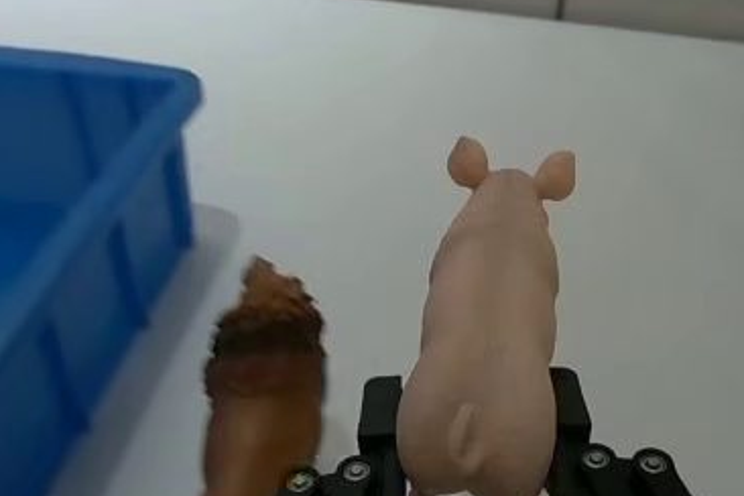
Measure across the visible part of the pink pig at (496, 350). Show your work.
Physical size ≈ 2.5 cm
Opposite edges: (422, 341), (549, 358)
Size in the image = √((549 - 422)² + (358 - 341)²) = 128 px
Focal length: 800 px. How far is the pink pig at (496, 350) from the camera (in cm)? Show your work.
Distance = focal length · physical size / size in the image = 800 · 2.5 / 128 = 15.6 cm
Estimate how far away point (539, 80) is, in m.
0.477
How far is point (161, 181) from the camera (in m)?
0.298
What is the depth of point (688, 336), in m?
0.321
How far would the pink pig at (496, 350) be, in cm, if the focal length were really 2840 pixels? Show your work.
Distance = focal length · physical size / size in the image = 2840 · 2.5 / 128 = 55.5 cm
